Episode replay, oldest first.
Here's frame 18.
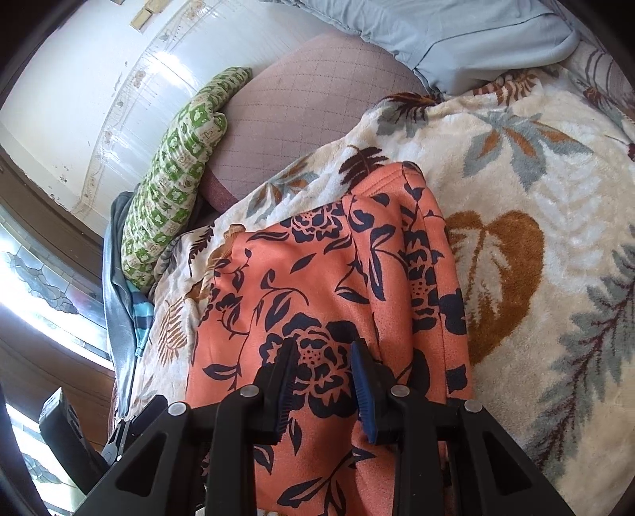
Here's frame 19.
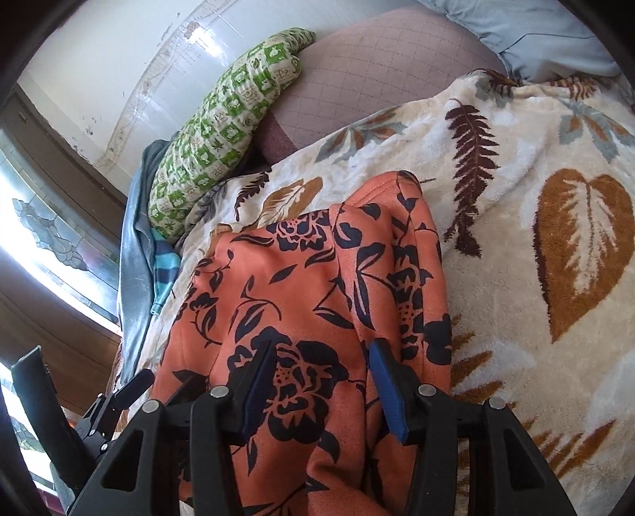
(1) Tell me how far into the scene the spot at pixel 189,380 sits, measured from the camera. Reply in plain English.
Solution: It's 149 mm away.
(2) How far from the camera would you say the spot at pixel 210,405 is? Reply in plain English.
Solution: Around 67 mm.
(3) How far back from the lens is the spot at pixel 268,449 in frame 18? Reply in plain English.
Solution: Estimated at 115 mm.
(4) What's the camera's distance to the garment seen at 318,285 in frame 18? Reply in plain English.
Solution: I'd say 159 mm.
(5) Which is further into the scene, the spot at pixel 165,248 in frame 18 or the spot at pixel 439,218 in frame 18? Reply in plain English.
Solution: The spot at pixel 165,248 in frame 18 is farther.
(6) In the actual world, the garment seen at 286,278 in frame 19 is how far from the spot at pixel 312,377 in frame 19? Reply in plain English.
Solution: They're about 73 mm apart.
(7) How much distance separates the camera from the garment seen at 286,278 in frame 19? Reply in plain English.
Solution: Somewhere near 164 mm.
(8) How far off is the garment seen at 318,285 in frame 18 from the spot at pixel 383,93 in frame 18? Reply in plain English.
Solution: The distance is about 372 mm.
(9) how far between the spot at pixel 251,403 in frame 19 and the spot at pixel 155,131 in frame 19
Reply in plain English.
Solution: That's roughly 1171 mm.
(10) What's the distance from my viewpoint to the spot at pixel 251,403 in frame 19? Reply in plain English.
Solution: 75 mm, roughly.
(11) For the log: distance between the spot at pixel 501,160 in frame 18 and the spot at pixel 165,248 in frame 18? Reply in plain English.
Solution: I get 658 mm.
